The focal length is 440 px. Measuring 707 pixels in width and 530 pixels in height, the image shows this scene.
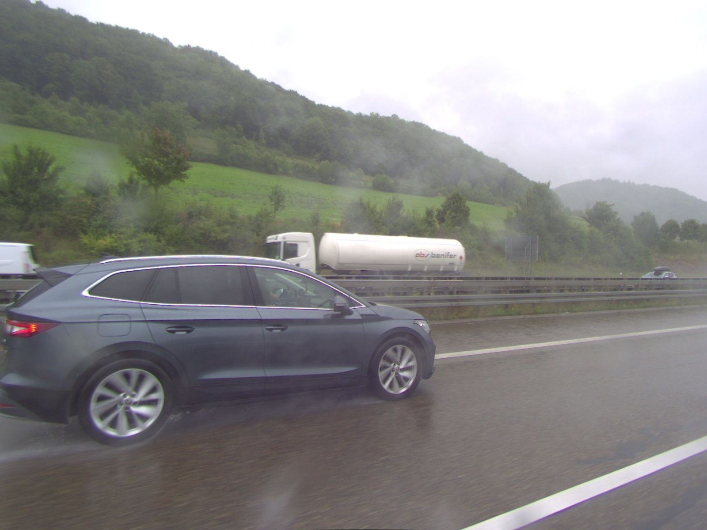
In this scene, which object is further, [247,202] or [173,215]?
[247,202]

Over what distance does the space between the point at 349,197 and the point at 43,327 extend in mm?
37155

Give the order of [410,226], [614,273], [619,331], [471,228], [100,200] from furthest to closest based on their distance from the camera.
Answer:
[471,228] → [410,226] → [100,200] → [614,273] → [619,331]

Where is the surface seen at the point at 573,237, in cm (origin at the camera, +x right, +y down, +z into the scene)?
(2963, -348, 5756)

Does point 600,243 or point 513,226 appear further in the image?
point 600,243

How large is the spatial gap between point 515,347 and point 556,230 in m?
52.6

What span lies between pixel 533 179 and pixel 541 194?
2.46m

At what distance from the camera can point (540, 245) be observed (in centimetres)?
5389

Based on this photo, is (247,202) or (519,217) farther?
(247,202)

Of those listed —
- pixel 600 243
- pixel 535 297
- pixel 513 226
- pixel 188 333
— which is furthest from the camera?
pixel 600 243

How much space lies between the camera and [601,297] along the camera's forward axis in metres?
17.4

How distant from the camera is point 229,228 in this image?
33.6 meters

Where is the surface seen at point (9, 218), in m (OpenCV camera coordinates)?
(-21.33, -2.78, 27.73)

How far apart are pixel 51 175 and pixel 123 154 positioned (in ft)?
20.6

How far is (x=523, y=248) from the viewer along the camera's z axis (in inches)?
1780

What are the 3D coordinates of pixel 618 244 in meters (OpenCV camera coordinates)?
(38.81, -2.83, 62.28)

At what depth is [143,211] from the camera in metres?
31.1

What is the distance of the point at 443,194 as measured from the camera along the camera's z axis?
170 feet

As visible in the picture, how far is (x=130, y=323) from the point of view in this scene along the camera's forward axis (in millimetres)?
3673

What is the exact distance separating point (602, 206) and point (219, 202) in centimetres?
5880

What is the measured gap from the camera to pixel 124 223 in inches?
1197

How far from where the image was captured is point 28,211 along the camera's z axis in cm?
2970

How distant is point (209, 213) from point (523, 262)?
112ft
